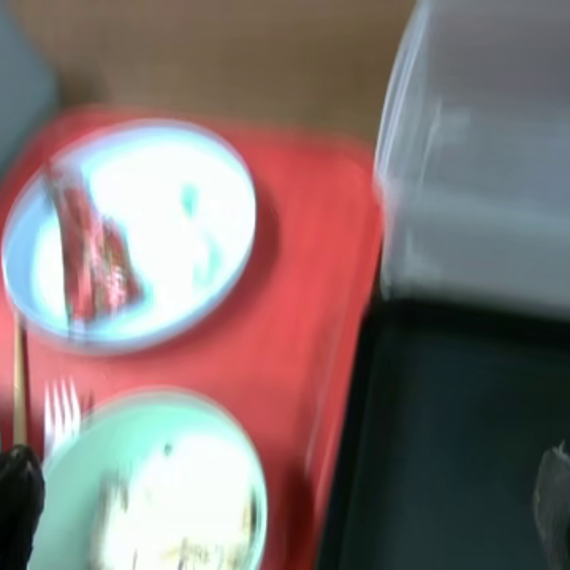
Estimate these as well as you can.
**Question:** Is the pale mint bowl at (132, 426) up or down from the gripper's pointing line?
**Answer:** down

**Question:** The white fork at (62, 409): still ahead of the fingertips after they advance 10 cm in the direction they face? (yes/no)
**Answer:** yes

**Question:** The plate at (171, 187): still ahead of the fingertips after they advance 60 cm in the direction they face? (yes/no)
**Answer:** no

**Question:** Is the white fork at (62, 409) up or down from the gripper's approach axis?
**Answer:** down

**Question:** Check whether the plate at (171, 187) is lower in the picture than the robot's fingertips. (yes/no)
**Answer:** no

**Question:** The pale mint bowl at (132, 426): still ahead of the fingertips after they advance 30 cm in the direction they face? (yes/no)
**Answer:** no

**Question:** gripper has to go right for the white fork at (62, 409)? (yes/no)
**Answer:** no

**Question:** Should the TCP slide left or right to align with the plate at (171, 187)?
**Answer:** left

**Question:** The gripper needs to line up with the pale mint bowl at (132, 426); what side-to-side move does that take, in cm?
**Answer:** 8.8 cm left

